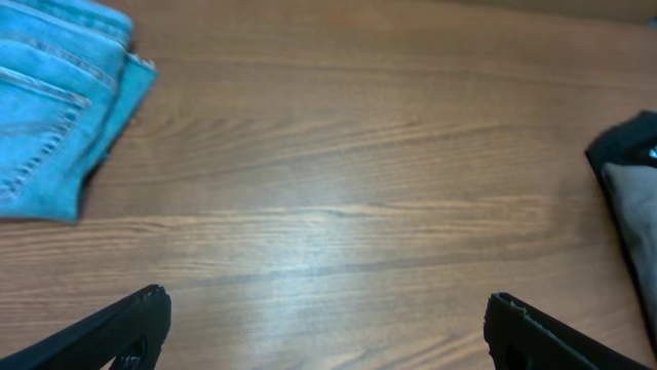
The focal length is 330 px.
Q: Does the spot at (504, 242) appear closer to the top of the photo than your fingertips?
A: Yes
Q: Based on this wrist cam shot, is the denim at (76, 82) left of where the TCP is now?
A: Yes
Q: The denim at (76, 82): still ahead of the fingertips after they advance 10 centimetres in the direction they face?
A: Yes
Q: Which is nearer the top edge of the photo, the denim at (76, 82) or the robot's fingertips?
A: The denim at (76, 82)
